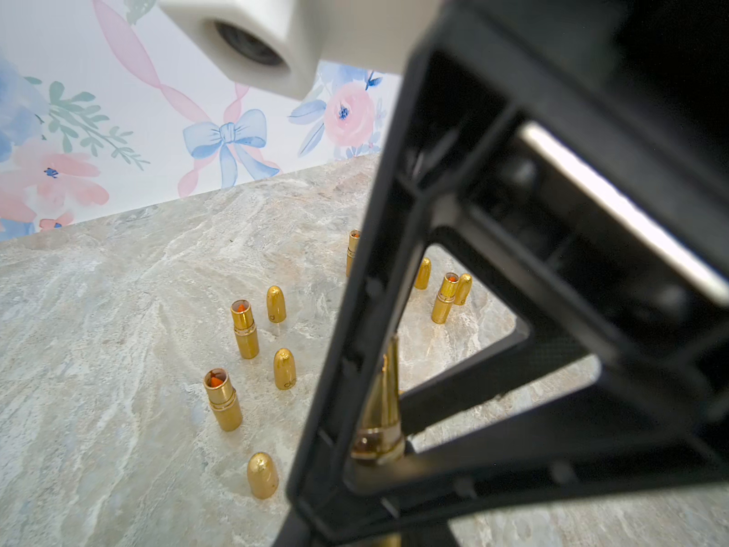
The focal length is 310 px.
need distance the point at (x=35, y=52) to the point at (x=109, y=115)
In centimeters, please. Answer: 8.1
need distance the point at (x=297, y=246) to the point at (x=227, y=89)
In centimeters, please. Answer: 28.0
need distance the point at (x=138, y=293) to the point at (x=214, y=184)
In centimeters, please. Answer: 27.0
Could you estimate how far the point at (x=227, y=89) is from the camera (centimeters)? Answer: 50.1
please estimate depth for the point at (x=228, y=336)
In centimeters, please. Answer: 32.0
